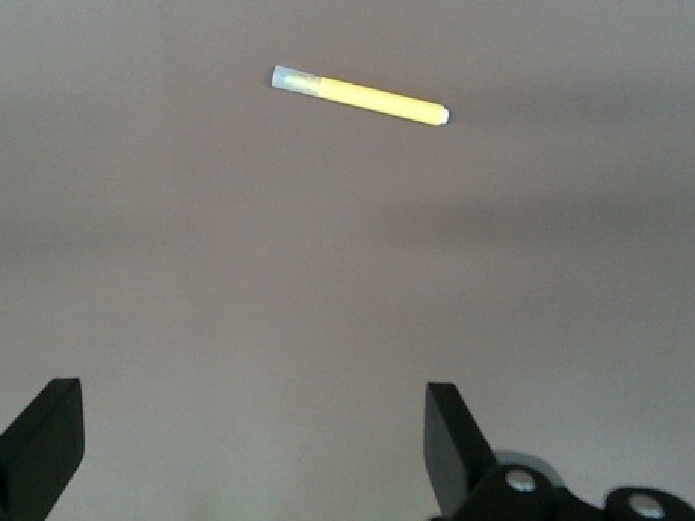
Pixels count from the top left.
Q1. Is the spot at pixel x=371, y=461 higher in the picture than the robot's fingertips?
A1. No.

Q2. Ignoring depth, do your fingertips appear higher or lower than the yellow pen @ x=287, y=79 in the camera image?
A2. Lower.

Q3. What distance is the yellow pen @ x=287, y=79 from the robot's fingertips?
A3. 0.30 m.

